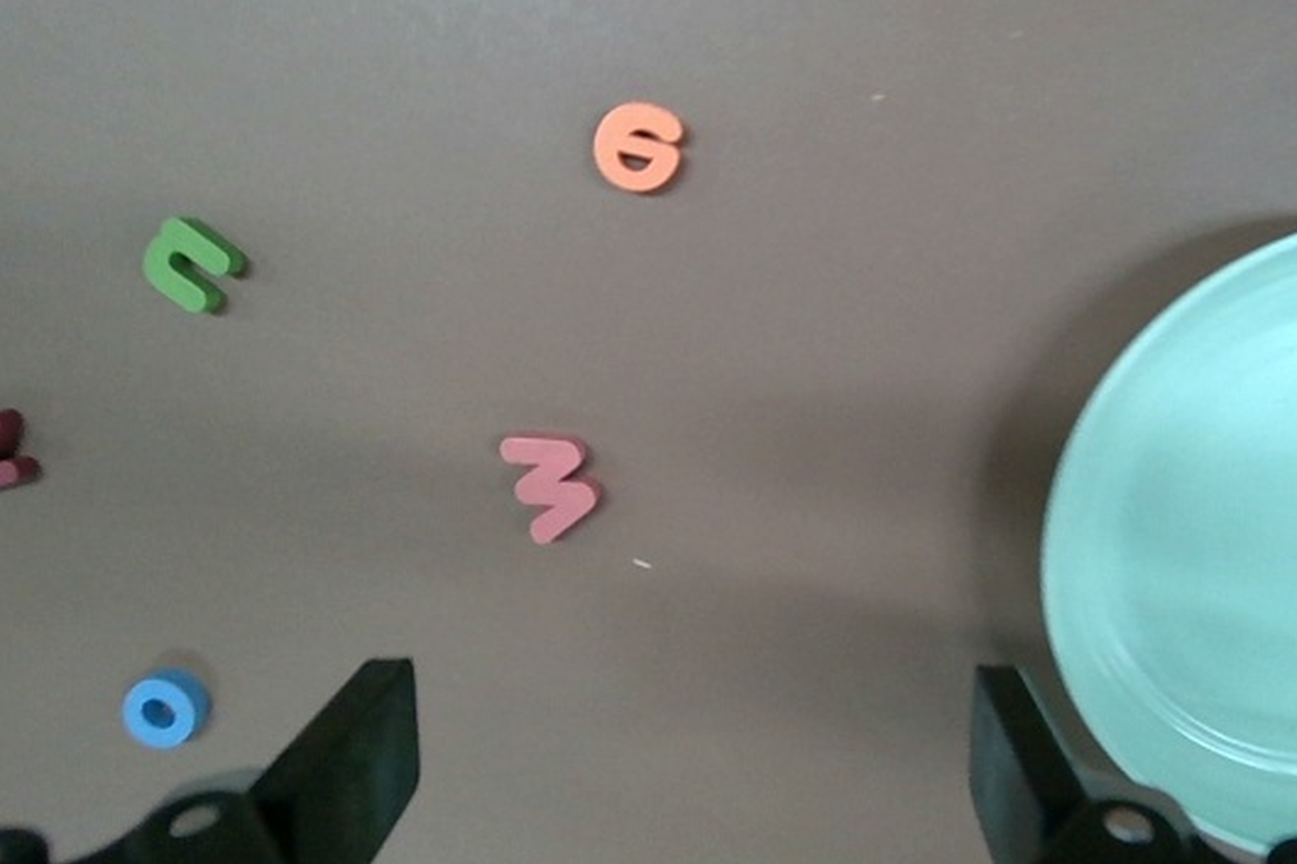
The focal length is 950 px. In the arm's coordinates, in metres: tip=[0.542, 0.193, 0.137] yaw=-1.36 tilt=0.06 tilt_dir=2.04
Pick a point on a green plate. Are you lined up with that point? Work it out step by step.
Green plate: at (1293, 542)
Where the gripper would land: (749, 475)
Error right in the image ≈ 0.169 m
Error up in the image ≈ -0.020 m
Image right, in the arm's axes = (cos(yaw), sin(yaw)) = (cos(-1.36), sin(-1.36)) = (0.209, -0.978)
Image up, in the arm's axes = (-sin(yaw), cos(yaw)) = (0.978, 0.209)
Move = error right × image right + error up × image up = 0.169 × (0.209, -0.978) + (-0.020) × (0.978, 0.209) = (0.016, -0.169) m
New position = tip + move = (0.542, 0.193) + (0.016, -0.169) = (0.558, 0.024) m
Length of the move = √(0.016² + (-0.169)²) = 0.170 m
Lined up (within 0.02 m)? 0.170 ≥ 0.02, so no
